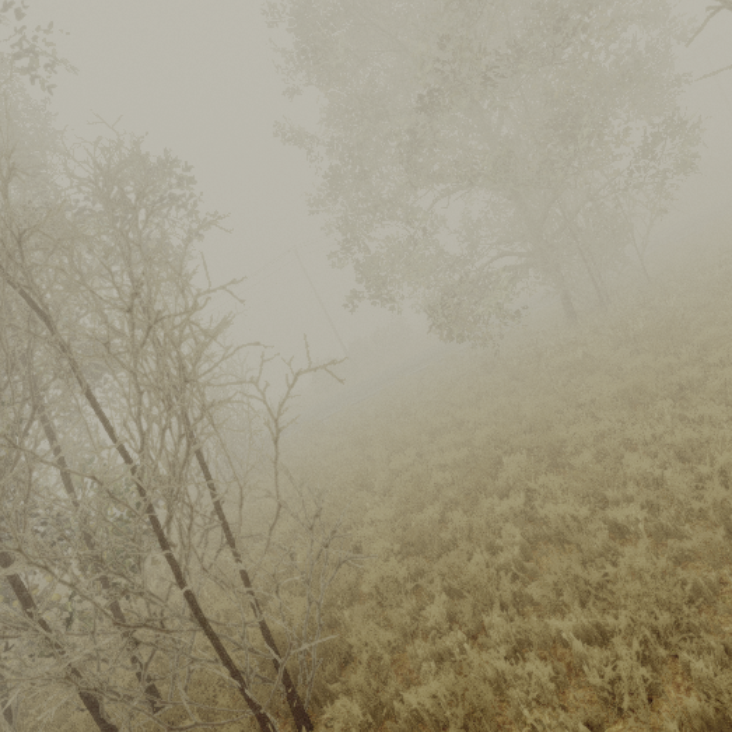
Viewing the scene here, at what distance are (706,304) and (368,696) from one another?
11.5 m

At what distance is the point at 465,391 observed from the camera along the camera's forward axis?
547 inches

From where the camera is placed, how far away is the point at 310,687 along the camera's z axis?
5.15 m

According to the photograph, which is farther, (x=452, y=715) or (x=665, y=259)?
(x=665, y=259)

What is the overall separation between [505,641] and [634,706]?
130 centimetres

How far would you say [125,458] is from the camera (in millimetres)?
4634

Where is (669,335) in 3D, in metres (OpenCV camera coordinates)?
(7.09, -0.71, 10.51)

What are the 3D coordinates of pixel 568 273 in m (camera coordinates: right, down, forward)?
(7.27, -3.30, 16.08)

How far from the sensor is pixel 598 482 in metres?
6.22

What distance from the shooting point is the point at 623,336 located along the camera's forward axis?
12.1 metres

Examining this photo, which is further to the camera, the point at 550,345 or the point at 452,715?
the point at 550,345

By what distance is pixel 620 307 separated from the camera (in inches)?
564

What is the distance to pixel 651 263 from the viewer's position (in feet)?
68.0

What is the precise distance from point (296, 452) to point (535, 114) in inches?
611

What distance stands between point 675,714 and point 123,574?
497 centimetres

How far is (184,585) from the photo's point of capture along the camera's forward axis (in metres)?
4.65

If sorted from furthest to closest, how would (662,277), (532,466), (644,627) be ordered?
(662,277), (532,466), (644,627)

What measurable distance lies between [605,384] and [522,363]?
3.62m

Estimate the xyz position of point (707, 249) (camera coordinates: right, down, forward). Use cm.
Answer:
(1266, -430, 1669)

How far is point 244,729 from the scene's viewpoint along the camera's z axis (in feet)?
16.7

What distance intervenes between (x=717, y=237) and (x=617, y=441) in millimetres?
16098

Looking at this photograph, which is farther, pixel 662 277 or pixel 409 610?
pixel 662 277

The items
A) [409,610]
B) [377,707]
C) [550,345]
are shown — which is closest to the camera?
[377,707]
